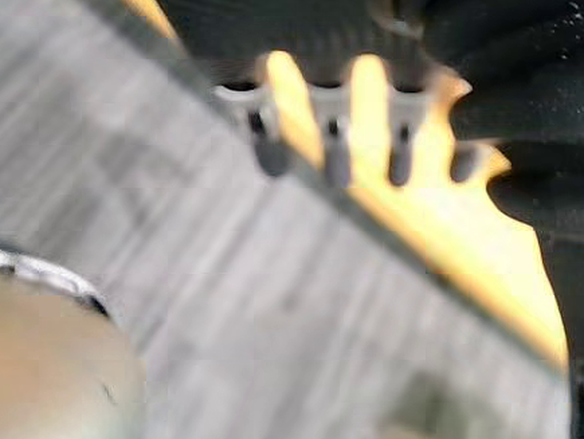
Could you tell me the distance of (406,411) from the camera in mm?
728

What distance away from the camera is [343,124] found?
14.4 cm

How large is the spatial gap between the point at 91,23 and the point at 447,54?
624mm

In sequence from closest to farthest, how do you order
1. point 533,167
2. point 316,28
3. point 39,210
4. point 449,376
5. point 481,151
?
point 533,167, point 316,28, point 481,151, point 39,210, point 449,376

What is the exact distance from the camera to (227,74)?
114 millimetres

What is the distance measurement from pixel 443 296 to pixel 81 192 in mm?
655

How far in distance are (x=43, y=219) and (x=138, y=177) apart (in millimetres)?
119

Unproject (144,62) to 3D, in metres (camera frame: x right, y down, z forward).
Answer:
(-0.191, -0.207, 0.611)

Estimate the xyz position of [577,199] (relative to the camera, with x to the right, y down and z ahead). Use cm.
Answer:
(4.2, -0.3, 5.5)

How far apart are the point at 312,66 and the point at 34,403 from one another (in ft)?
0.44

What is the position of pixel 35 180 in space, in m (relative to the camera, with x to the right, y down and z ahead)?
(-0.297, -0.042, 0.541)

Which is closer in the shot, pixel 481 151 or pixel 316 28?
pixel 316 28

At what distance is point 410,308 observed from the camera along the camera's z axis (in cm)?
76.3

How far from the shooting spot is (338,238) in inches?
28.02

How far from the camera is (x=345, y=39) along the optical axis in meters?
0.09

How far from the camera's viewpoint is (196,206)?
61.7cm

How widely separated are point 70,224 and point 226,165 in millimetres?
215

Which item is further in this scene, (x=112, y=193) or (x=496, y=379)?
(x=496, y=379)

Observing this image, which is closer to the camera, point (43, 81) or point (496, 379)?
point (43, 81)

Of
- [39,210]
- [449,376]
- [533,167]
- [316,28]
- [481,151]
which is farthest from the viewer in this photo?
[449,376]

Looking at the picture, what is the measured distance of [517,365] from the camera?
2.912 ft

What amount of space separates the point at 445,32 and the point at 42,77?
601mm

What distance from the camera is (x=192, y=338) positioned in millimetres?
588
